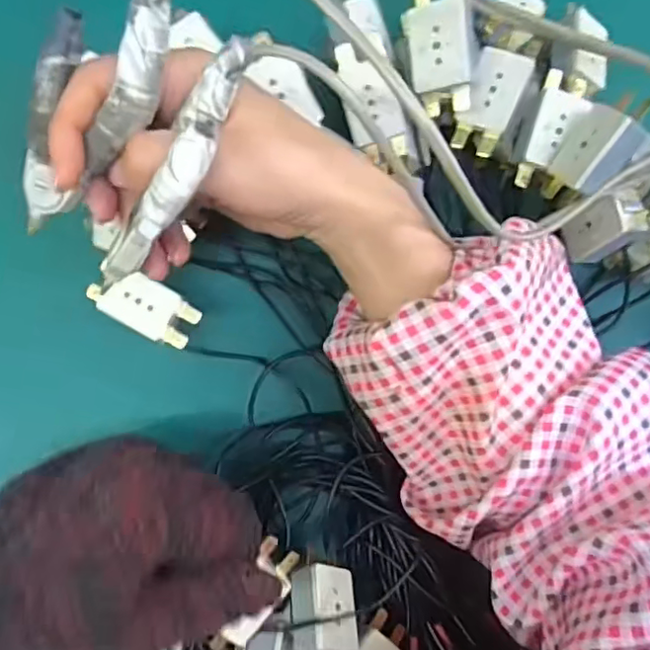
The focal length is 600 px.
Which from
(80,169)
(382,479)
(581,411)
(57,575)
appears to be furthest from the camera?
(382,479)

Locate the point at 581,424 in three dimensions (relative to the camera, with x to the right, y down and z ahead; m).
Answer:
(0.112, 0.044, 0.263)

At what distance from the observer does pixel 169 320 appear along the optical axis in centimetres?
31.7

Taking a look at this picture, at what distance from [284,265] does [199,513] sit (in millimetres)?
153

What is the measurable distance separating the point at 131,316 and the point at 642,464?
0.849ft

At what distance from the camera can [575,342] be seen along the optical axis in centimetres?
29.2

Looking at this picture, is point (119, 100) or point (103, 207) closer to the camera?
point (119, 100)

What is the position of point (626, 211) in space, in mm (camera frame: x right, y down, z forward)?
(152, -56, 313)

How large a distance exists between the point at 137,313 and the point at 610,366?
0.765 ft

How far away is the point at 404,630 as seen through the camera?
30.5 cm

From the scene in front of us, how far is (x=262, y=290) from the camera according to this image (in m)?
0.347

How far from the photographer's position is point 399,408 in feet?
0.867

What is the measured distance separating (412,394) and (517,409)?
5.1cm

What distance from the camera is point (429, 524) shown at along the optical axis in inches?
10.97

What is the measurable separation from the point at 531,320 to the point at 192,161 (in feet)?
0.553

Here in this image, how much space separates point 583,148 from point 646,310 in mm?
118

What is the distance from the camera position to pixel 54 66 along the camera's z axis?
0.234 m

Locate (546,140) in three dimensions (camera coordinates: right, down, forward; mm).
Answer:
(115, -94, 325)

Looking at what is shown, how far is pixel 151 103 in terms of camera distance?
0.231m

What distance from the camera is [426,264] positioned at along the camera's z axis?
268 millimetres

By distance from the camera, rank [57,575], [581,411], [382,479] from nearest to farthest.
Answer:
[57,575]
[581,411]
[382,479]

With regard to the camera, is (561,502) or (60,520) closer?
(60,520)
